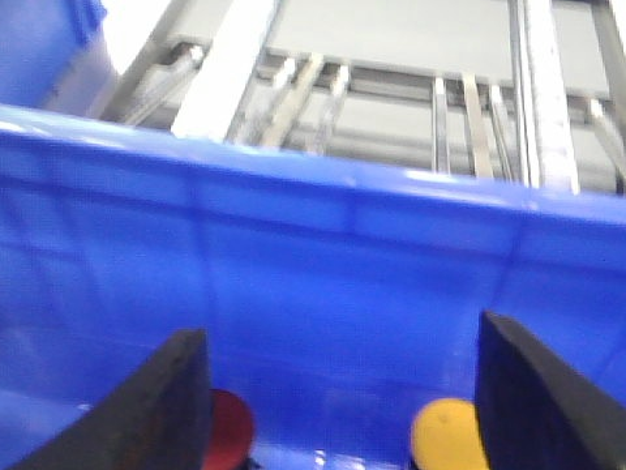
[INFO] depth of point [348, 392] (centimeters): 35.9
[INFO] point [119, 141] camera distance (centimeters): 26.0
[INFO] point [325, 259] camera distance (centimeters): 28.5
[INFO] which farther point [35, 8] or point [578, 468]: point [35, 8]
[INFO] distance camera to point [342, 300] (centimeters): 30.7
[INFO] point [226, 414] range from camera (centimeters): 27.8
